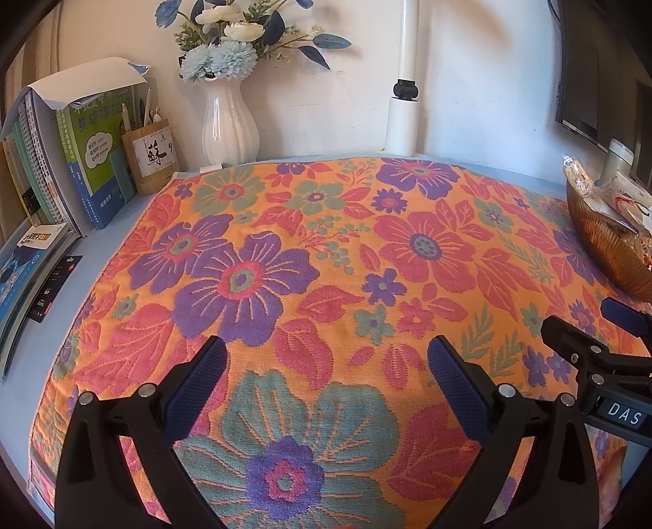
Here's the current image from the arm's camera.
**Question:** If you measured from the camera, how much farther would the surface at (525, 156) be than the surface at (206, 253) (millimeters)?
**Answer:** 173 mm

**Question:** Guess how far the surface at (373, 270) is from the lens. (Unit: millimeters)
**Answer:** 198 mm

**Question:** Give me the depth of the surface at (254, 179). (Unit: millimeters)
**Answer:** 317 mm

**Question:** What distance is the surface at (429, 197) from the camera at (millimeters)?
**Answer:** 269 mm

